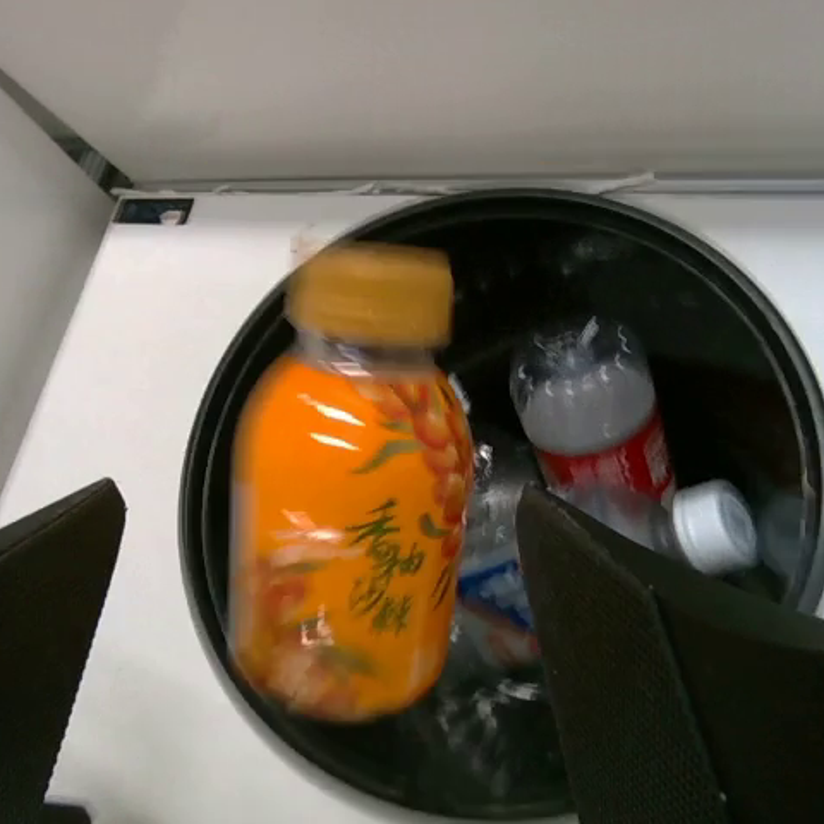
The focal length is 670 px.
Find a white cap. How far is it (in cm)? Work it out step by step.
Position in the image: (713, 524)
Endpoints: (702, 485), (727, 572)
Apparent size = √((727 − 702)² + (572 − 485)²) = 91 px
Physical size ≈ 3.4 cm
Distance = focal length × physical size ÷ apparent size = 670 × 3.4 ÷ 91 = 25.0 cm
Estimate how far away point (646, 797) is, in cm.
8.6
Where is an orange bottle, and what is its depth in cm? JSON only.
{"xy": [354, 442], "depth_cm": 20.1}
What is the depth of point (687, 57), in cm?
42.4
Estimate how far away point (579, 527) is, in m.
0.12
